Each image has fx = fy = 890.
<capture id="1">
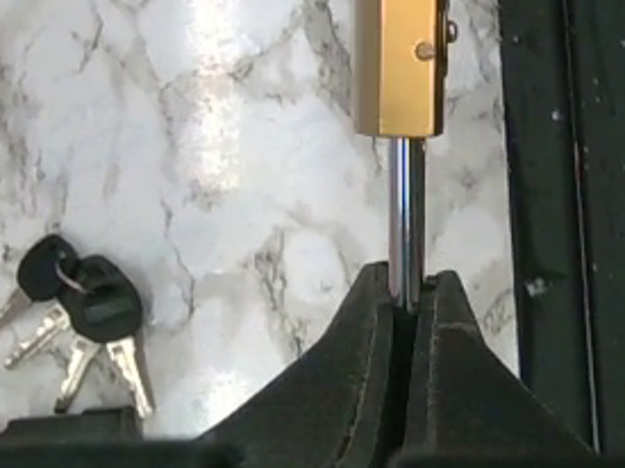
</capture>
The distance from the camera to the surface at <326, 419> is 0.088 m.
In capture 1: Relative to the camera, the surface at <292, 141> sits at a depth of 0.420 m.
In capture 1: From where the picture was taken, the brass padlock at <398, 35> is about 0.113 m away.
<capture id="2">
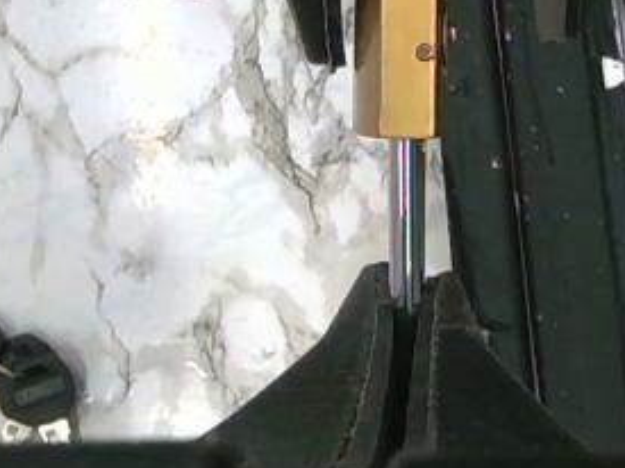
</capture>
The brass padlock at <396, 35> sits 0.111 m from the camera.
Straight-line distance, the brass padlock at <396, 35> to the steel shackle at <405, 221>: 0.026 m.
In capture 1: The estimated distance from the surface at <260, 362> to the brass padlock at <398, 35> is 0.312 m.
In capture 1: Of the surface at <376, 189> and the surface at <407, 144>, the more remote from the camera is the surface at <376, 189>.
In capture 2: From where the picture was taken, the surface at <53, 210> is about 0.414 m away.
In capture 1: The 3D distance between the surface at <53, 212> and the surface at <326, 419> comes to 0.355 m.
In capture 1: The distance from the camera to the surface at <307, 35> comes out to 0.425 m.
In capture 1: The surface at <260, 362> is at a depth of 0.412 m.
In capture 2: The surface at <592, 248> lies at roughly 0.414 m from the camera.
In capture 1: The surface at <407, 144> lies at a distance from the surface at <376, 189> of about 0.300 m.
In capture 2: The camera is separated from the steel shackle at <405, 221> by 0.123 m.
